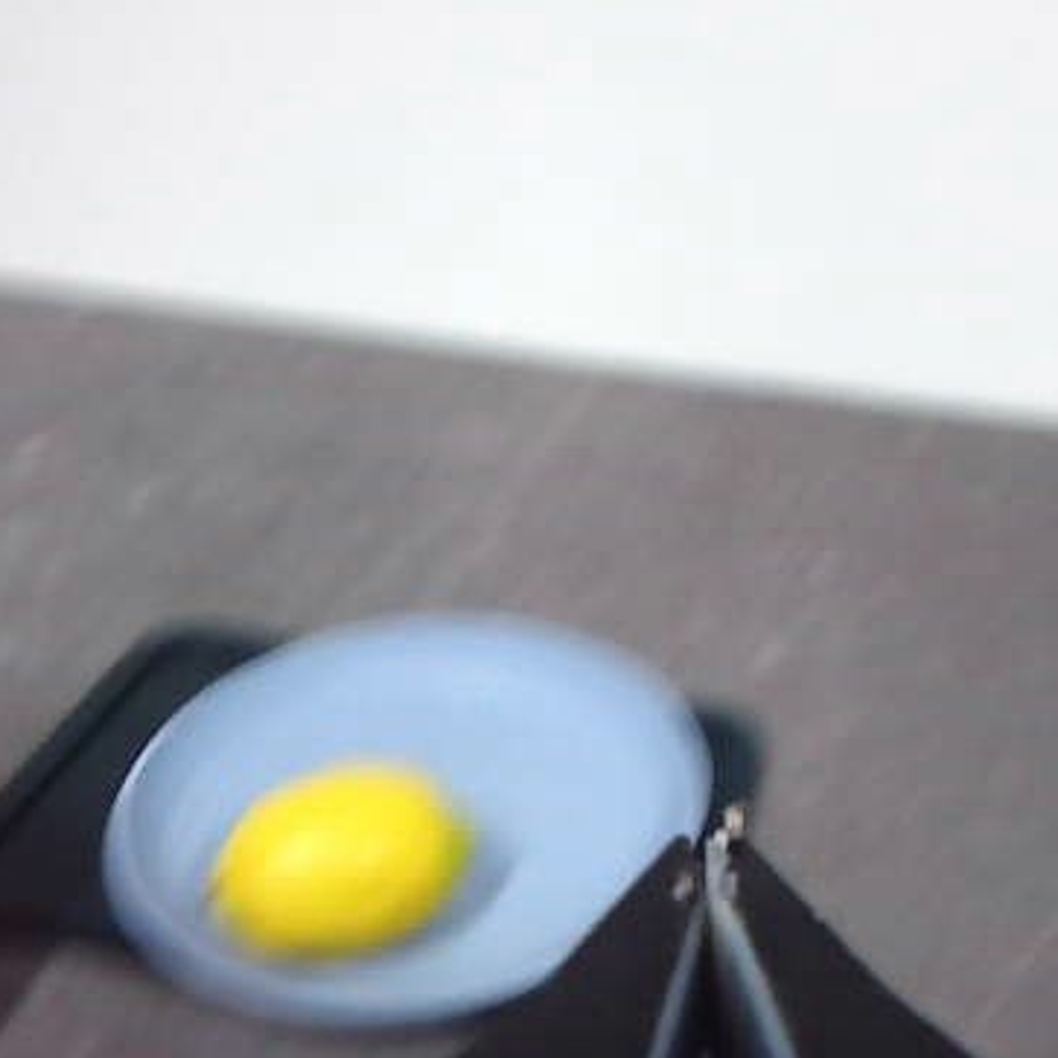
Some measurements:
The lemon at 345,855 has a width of 7.4 centimetres.
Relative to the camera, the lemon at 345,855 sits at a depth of 39.8 centimetres.
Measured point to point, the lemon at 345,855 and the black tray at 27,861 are 13.9 centimetres apart.
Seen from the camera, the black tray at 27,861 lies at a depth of 45.6 centimetres.
